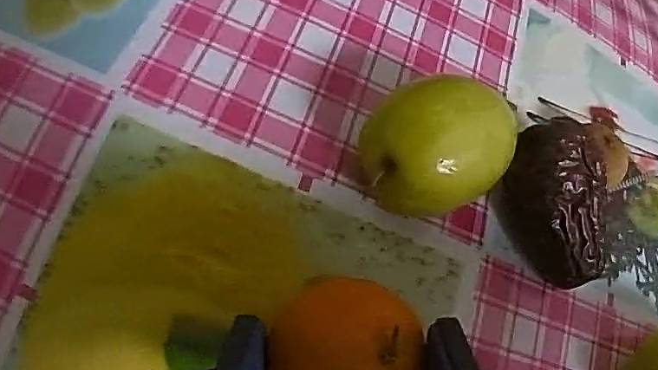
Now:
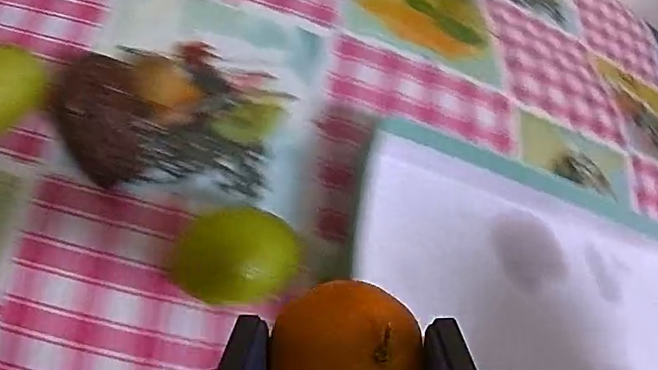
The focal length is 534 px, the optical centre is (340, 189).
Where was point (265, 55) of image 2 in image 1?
[657, 133]
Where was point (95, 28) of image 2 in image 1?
[508, 64]
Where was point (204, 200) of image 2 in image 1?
[627, 301]
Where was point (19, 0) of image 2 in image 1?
[407, 0]
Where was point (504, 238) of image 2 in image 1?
out of view
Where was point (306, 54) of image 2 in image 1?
out of view
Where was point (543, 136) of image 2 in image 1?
out of view
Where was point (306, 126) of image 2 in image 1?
out of view
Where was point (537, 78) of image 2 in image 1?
out of view
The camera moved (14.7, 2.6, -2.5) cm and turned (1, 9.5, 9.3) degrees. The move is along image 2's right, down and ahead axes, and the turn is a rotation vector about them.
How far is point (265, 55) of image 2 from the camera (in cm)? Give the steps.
Same point in image 1: (657, 133)
Lens distortion: too large to triangulate
Depth ~ 27.4 cm
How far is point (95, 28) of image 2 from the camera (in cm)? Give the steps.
Same point in image 1: (508, 64)
Lens distortion: too large to triangulate
Depth ~ 23.8 cm
